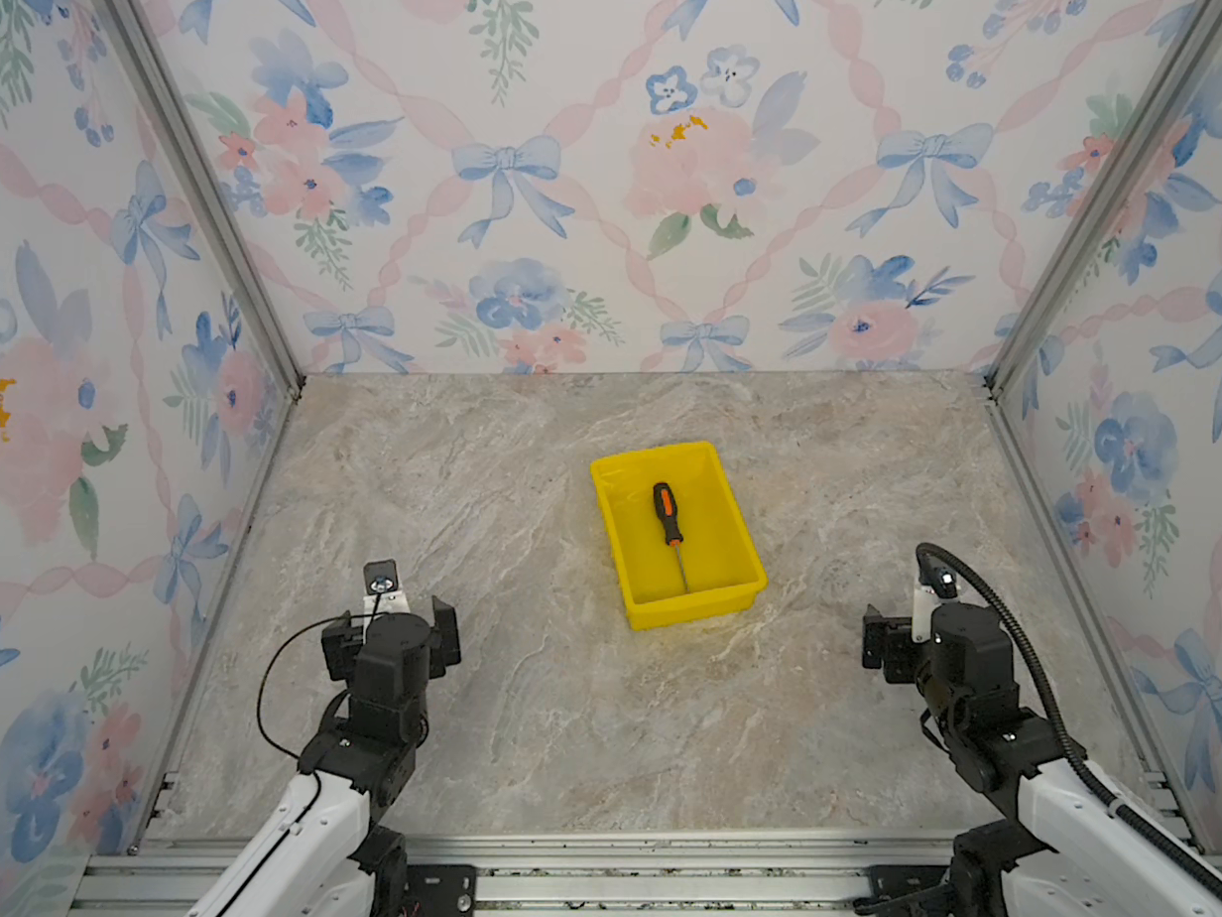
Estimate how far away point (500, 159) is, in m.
0.971
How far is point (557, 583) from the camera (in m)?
0.990
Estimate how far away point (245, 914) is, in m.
0.477
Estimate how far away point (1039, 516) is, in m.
1.079
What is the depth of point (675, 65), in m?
0.883
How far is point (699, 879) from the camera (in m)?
0.782
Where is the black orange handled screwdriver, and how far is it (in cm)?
(665, 500), 103.8 cm
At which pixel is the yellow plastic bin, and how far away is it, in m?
(724, 571), 0.999 m
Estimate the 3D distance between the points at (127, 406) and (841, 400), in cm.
99.4
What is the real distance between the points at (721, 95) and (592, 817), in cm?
86.0
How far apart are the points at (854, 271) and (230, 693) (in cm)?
102.1
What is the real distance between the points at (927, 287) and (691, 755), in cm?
76.6
